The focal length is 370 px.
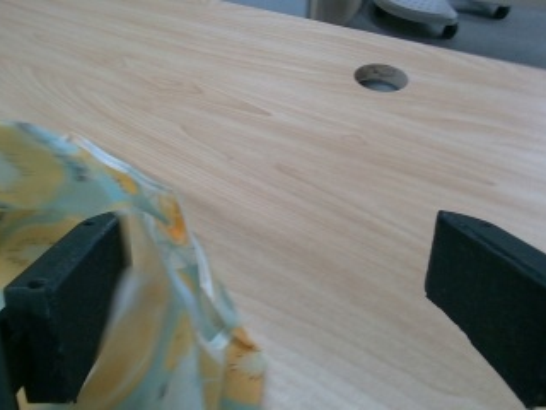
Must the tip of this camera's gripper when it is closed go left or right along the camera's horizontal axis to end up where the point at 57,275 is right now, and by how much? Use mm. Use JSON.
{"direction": "left", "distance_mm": 40}

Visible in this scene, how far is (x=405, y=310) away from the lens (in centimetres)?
20.3

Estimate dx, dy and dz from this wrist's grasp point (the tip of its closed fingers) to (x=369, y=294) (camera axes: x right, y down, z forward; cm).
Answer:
(5.2, 4.3, 9.6)

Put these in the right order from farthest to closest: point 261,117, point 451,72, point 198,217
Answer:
point 451,72 → point 261,117 → point 198,217

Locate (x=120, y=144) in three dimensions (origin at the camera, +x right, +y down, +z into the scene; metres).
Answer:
(-0.123, -0.049, 0.291)

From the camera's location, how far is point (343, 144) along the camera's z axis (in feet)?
0.958

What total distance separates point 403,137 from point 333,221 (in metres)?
0.105

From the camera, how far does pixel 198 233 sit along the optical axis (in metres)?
0.235

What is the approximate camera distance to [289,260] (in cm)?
22.2

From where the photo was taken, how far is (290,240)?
232mm

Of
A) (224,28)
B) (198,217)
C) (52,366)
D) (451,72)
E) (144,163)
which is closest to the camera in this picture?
(52,366)

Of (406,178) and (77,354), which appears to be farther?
(406,178)

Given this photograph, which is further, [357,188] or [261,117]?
[261,117]

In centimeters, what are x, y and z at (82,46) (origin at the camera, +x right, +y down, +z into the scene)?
(-21.4, -17.8, 40.0)

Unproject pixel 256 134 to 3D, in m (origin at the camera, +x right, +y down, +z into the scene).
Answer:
(-0.013, -0.057, 0.300)

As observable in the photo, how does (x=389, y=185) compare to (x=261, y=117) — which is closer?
(x=389, y=185)

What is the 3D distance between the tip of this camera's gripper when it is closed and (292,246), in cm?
11.8

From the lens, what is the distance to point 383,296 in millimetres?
208

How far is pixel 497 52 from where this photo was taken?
1524 millimetres

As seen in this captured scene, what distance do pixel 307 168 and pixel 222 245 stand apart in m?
0.089

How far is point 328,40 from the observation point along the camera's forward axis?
404mm

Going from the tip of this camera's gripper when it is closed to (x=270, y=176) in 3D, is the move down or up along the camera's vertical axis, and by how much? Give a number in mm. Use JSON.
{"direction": "up", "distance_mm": 27}

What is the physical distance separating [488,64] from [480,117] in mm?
96

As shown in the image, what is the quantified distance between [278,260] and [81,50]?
13.52 inches

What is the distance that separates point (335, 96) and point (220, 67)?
0.392 feet

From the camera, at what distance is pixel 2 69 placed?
370 millimetres
